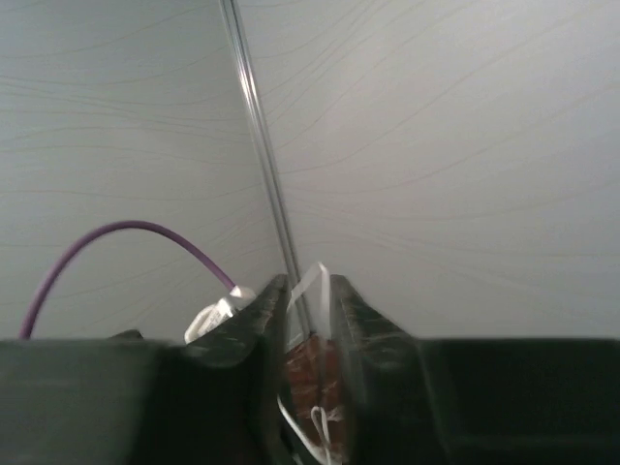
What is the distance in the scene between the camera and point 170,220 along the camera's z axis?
33.21 inches

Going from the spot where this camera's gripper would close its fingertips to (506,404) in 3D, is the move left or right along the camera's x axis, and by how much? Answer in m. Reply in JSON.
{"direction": "right", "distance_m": 0.021}

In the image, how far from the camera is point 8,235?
649 mm

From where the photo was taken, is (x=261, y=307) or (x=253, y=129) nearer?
(x=261, y=307)

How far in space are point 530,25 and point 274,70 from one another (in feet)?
1.782

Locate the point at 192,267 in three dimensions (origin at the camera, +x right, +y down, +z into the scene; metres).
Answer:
(-0.278, 0.075, 0.877)

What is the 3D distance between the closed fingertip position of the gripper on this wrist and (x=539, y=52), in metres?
0.551

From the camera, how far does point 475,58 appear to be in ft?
1.878

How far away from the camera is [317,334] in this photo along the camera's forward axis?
3.550 feet

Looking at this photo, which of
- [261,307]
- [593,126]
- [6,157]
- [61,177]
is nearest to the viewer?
[261,307]

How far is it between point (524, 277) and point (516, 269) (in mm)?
17

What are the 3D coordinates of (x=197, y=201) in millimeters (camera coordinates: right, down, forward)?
(-269, -80, 884)

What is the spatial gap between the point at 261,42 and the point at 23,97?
494 millimetres

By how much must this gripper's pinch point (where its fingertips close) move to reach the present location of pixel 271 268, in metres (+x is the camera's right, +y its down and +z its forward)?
(-0.105, 0.072, 0.880)

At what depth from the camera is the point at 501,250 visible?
2.103 feet

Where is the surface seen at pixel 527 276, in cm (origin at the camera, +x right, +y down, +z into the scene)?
(35.5, 6.8, 62.4)

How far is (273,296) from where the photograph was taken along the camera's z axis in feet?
0.374

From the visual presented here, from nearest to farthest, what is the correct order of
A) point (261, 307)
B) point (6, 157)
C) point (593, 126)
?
point (261, 307)
point (593, 126)
point (6, 157)

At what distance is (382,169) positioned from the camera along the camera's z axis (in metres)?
0.759

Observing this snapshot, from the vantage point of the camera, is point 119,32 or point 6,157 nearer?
point 6,157

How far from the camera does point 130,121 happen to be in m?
0.787

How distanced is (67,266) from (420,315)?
0.709 meters

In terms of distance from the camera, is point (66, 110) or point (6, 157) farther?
point (66, 110)

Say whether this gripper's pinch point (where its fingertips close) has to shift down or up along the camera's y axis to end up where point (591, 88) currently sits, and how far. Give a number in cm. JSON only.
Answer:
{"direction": "up", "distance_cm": 20.8}

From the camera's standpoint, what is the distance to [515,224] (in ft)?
2.001

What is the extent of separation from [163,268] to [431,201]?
0.579 metres

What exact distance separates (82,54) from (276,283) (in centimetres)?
82.6
